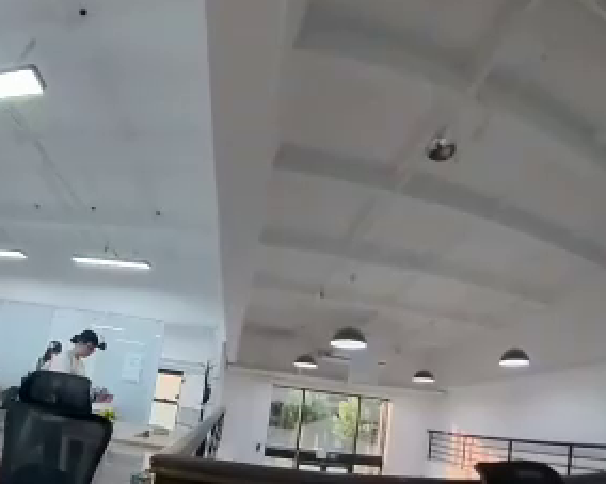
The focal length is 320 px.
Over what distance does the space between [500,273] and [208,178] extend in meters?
4.585

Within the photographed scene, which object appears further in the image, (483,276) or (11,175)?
(483,276)

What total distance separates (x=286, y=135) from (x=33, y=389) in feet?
9.756

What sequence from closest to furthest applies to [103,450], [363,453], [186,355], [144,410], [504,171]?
[103,450] < [504,171] < [144,410] < [186,355] < [363,453]

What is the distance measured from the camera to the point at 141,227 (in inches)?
186.90

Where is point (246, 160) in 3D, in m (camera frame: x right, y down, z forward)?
(-0.231, -0.350, 1.399)

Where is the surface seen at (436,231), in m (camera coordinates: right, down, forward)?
(1.767, -0.193, 4.356)

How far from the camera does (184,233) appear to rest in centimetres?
494.2

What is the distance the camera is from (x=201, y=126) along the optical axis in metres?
3.178

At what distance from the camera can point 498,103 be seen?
2.542 meters

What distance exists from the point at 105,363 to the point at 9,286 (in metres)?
2.446

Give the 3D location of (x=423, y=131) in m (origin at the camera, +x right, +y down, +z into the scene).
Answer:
(1.107, -1.048, 3.056)

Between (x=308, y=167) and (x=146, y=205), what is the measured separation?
239.8cm

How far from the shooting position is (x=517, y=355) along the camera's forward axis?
458.1cm

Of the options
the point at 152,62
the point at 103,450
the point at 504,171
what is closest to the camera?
the point at 103,450

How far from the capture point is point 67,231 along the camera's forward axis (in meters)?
4.727

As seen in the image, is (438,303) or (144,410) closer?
(144,410)

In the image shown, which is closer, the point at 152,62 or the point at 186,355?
the point at 152,62

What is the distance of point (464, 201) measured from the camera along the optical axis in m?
3.833

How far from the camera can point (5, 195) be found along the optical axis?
3814 millimetres

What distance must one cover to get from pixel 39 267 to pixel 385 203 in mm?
5710

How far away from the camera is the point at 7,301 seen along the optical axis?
13.792 ft

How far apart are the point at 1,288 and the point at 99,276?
194.8 cm
